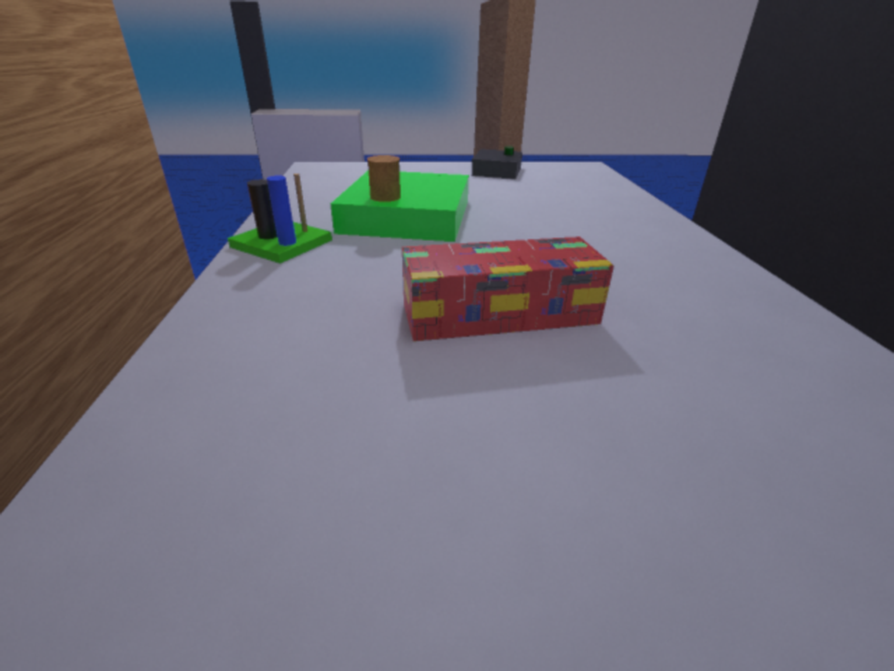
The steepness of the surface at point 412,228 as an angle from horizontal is 90°.
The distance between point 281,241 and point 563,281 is 29 cm.
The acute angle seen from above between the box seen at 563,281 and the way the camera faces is 78°.
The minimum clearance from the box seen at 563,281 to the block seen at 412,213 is 14 cm.
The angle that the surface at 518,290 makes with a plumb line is 0°.
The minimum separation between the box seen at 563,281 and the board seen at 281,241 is 15 cm.
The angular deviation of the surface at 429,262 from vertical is 90°.
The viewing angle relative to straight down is 57°.
